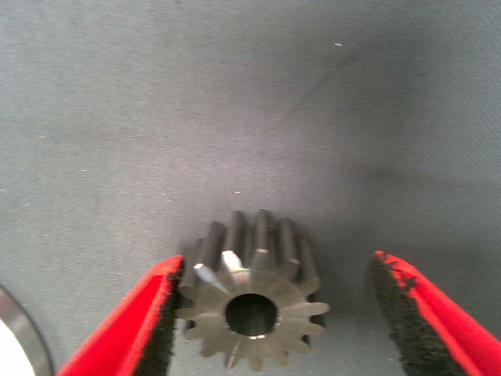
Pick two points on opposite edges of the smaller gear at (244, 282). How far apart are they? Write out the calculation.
True size ~ 3.8 cm
Endpoints: (228, 229), (267, 357)
Size in pixels = sqrt((267 - 228)**2 + (357 - 229)**2) = 134 px
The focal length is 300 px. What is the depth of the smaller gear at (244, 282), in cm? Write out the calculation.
Distance = focal length * true size / size in pixels = 300 * 3.8 / 134 = 8.5 cm
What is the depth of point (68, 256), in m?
0.104
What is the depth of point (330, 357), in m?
0.116
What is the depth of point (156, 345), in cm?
6.7
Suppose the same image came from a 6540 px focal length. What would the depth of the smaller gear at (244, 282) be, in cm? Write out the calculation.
Distance = focal length * true size / size in pixels = 6540 * 3.8 / 134 = 185.5 cm
